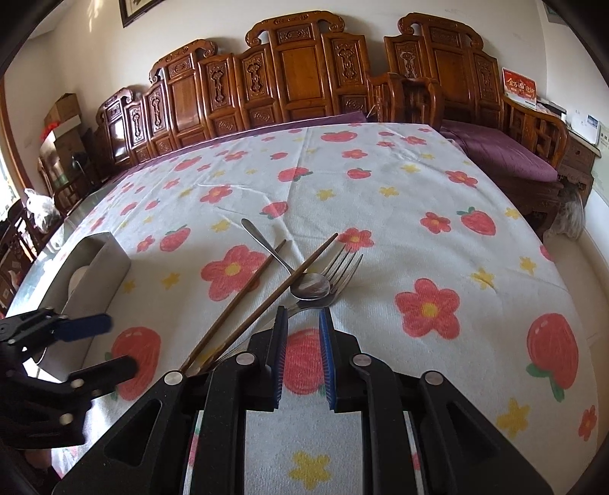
The camera is separated from the metal fork at pixel (344, 267) by 20.3 cm.
The image puts the grey metal holder at pixel (103, 259) at a depth of 20.9 cm.
Of the metal spoon at pixel (310, 286) and point (337, 451), the one with the larger depth is the metal spoon at pixel (310, 286).
The extra depth of point (220, 99) over point (396, 183) is 74.6 cm.
